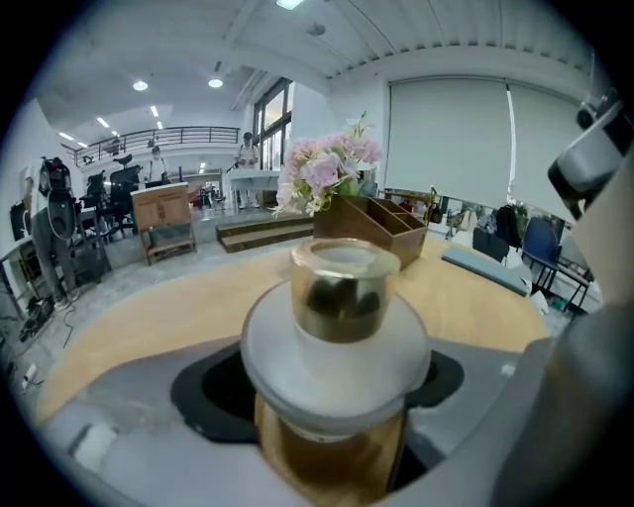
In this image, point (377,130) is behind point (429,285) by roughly 1.389 meters.
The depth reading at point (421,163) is 1.525 meters.
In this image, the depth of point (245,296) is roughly 0.167 meters.
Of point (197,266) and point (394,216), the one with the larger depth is point (197,266).
